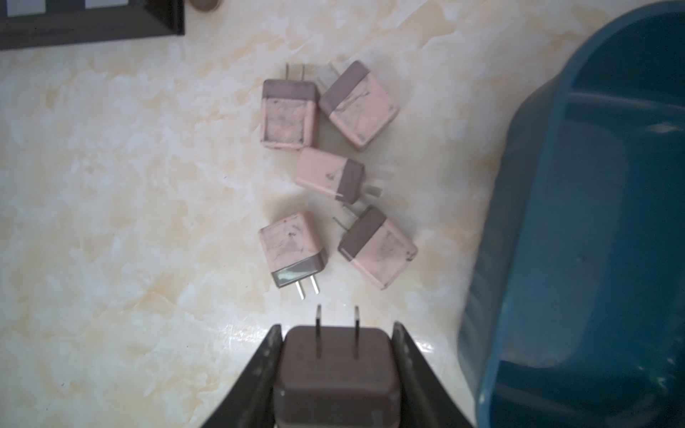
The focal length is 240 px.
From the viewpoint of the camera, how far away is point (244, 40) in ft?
0.66

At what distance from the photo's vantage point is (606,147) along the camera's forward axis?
17.1cm

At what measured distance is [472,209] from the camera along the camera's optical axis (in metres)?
0.18

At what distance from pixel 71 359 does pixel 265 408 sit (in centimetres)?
30.5

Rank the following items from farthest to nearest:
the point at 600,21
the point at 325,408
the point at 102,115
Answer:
the point at 102,115 → the point at 600,21 → the point at 325,408

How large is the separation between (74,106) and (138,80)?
7.1cm

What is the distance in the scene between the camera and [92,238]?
0.748 ft

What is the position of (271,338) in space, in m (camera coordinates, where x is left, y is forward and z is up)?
(0.023, 0.084, -0.042)

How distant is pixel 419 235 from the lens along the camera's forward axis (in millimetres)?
190

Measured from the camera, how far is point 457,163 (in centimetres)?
18.4

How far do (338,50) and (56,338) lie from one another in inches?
14.57

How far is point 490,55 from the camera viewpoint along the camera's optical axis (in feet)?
0.59

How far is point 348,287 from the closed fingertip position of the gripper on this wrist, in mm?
105

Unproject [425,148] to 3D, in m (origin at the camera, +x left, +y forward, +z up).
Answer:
(-0.069, 0.187, 0.045)

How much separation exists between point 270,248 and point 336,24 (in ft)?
0.57

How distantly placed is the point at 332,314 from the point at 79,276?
249 millimetres

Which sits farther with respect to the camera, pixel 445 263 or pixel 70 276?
pixel 70 276

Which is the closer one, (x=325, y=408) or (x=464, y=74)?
(x=325, y=408)

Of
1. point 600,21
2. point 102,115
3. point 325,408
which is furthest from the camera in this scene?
point 102,115

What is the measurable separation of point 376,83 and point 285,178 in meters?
0.10

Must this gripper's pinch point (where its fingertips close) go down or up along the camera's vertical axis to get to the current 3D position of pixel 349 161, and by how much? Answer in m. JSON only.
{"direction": "up", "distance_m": 0.080}

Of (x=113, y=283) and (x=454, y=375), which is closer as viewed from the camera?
(x=454, y=375)

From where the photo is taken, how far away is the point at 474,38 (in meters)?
0.18

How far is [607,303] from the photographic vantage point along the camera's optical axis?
0.576ft

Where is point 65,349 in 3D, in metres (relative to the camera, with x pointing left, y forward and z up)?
(0.269, 0.237, -0.129)

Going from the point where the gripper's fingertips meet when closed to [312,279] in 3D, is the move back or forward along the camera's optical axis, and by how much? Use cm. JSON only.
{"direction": "forward", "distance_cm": 10.6}

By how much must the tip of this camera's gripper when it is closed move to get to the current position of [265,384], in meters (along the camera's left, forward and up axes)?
(0.021, -0.026, 0.003)
